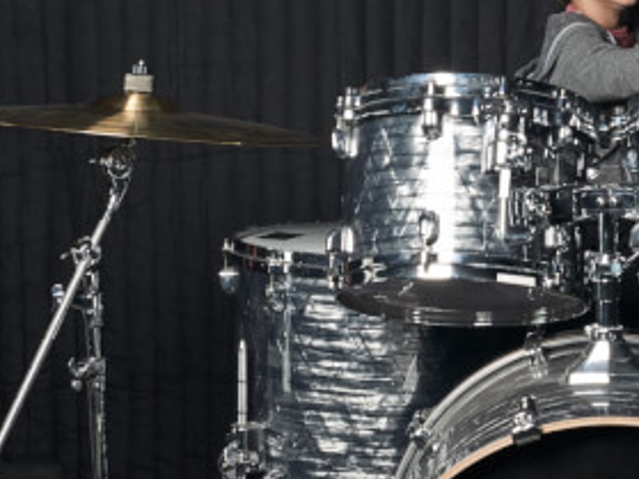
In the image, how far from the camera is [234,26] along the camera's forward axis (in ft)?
13.3

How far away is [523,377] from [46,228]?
6.58 feet

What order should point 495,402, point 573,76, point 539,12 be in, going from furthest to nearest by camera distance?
point 539,12
point 573,76
point 495,402

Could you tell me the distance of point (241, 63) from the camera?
4056 mm

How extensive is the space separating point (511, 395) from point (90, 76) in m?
2.06

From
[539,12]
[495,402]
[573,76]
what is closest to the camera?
[495,402]

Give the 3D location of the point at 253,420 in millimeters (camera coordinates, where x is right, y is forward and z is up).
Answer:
(-138, 3204, -380)

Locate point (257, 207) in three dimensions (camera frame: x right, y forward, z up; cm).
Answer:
(-16, 410, 9)

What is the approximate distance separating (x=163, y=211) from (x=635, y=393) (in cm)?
209

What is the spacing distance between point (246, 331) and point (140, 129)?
0.77 meters

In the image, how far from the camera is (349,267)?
2.47 m

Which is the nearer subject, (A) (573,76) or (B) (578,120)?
(B) (578,120)

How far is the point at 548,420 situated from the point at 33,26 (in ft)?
7.67

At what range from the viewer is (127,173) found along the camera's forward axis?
2.72 metres

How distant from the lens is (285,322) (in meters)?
3.07

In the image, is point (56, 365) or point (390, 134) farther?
point (56, 365)

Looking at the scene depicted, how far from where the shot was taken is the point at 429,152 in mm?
2392

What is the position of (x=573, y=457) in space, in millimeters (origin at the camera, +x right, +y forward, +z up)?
(377, 2221, -324)

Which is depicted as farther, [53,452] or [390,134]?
[53,452]

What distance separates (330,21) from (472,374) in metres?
1.52

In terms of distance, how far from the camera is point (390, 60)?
4030 mm

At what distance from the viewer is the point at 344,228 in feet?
8.27

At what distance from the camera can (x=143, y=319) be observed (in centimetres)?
416
